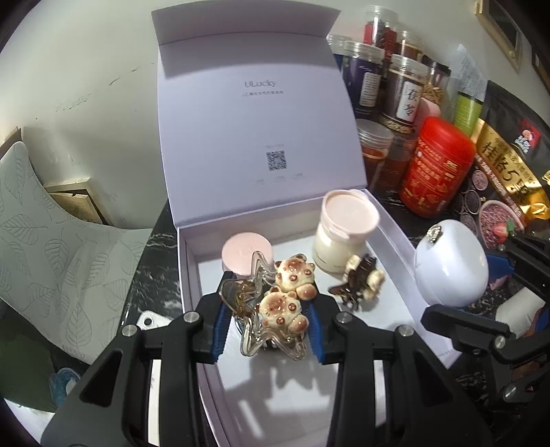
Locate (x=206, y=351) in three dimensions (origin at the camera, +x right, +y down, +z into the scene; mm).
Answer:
(-23, 48, 64)

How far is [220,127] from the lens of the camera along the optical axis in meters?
0.19

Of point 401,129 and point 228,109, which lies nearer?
point 228,109

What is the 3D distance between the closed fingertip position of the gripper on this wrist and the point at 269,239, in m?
0.12

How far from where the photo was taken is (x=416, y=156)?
0.848ft

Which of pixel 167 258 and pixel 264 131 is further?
pixel 167 258

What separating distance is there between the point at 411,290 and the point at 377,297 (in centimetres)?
4.1

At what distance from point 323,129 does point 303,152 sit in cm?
4.0

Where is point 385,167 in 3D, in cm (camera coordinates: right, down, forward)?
(17.9, -8.0, 28.0)

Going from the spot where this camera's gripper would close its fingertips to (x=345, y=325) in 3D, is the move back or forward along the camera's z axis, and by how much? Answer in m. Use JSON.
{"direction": "back", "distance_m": 0.058}

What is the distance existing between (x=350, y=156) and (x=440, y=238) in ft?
0.57

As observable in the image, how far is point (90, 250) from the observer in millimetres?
521

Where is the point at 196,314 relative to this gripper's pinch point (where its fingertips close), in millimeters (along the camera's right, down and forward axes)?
(-30, 4, -52)

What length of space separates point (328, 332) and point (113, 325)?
1.961 ft

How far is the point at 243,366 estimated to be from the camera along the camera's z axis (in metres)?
0.16

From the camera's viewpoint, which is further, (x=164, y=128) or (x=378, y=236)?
(x=378, y=236)

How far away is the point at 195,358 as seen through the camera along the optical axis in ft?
0.21

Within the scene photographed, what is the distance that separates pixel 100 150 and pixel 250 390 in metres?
0.65

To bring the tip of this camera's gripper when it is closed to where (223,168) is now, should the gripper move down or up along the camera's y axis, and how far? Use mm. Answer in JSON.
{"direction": "up", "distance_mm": 85}

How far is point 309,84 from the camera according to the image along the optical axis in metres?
0.21

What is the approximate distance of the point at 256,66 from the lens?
0.19 m

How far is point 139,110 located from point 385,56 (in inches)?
19.58

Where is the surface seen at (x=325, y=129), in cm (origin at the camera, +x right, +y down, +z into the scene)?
(6.4, -10.3, 21.7)

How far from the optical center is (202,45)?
176 millimetres

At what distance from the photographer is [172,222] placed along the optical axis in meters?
0.28

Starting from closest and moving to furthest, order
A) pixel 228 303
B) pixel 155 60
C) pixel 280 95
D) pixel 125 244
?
pixel 228 303 → pixel 280 95 → pixel 155 60 → pixel 125 244

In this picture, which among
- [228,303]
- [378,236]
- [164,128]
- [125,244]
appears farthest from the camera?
[125,244]
